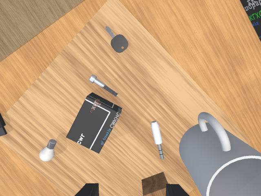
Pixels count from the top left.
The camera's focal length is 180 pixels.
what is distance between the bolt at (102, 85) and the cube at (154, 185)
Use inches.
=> I'd say 7.2 in.
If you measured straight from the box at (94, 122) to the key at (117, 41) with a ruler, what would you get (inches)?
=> Around 5.0 in.
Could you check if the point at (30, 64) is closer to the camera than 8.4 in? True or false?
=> False
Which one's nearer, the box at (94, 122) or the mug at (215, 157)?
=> Pretty sure it's the mug.
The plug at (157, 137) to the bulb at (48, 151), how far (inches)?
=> 7.0 in
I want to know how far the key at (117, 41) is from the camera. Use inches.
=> Depth: 10.8 in.
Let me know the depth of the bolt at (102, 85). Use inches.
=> Roughly 11.0 in from the viewpoint.
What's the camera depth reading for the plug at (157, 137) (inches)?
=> I'd say 11.5 in.
